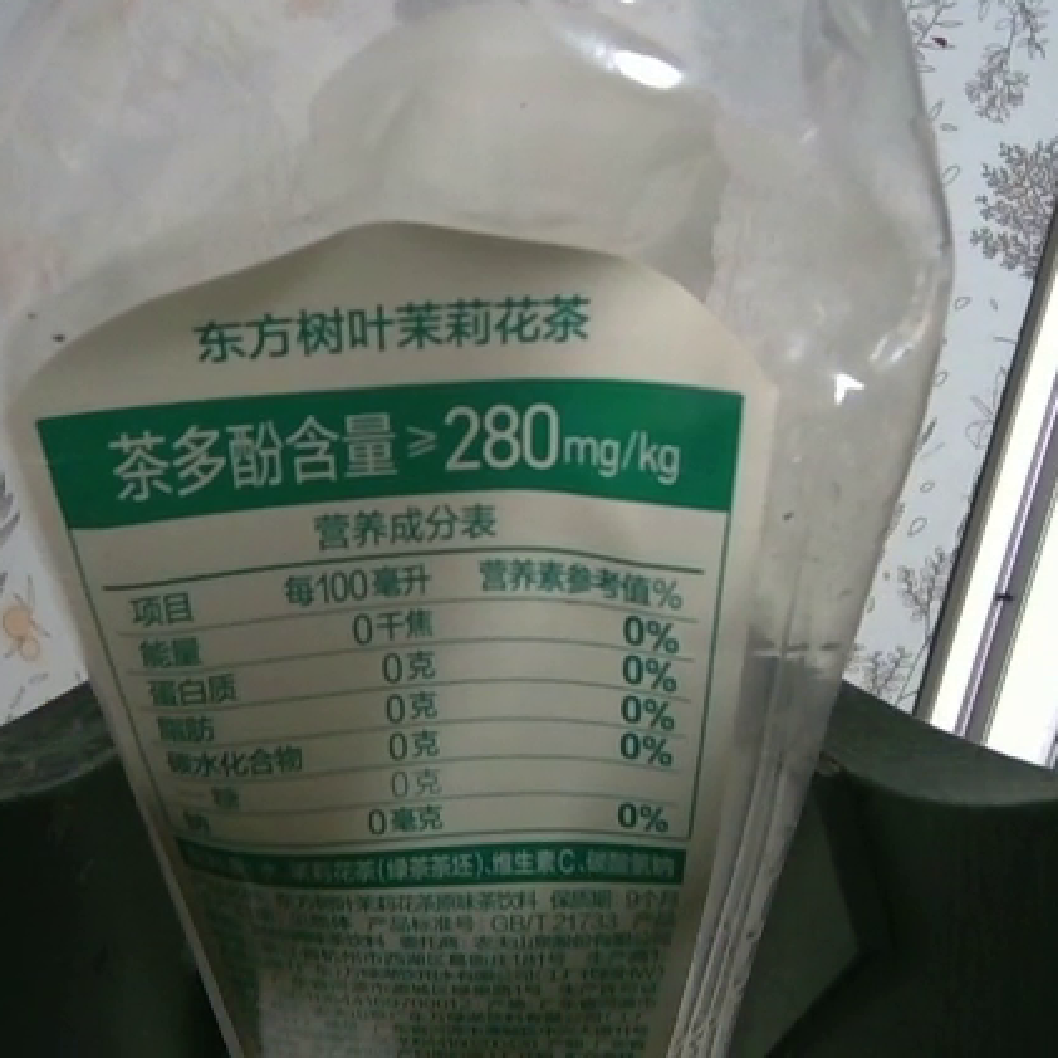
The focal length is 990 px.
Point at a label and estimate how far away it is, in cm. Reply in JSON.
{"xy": [405, 493], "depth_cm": 6.1}
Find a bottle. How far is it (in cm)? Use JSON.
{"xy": [589, 430], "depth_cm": 5.9}
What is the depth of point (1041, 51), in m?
0.306
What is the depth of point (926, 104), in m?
0.311
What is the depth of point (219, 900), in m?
0.076
